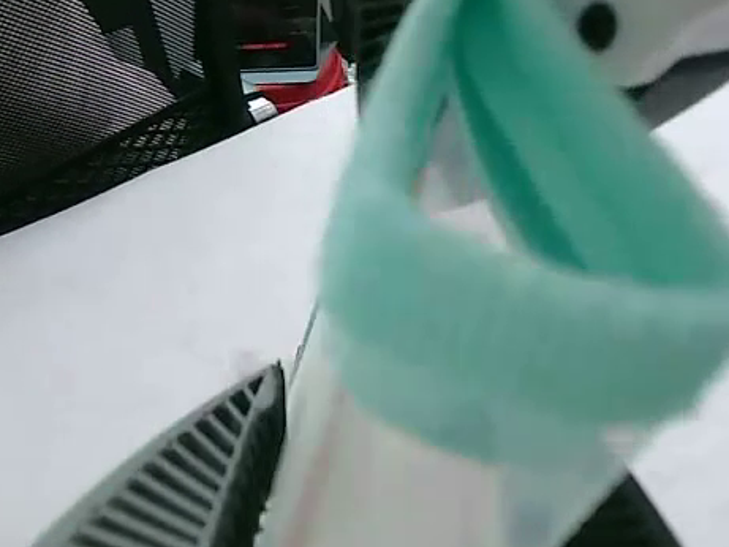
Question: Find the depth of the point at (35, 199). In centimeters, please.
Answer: 72.1 cm

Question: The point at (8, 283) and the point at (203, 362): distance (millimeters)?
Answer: 161 mm

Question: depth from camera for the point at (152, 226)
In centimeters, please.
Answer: 45.7 cm

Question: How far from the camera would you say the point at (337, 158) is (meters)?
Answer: 0.487 m

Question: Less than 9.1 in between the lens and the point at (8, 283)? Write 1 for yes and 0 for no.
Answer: 0

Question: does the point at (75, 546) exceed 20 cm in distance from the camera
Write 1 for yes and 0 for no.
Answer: 0

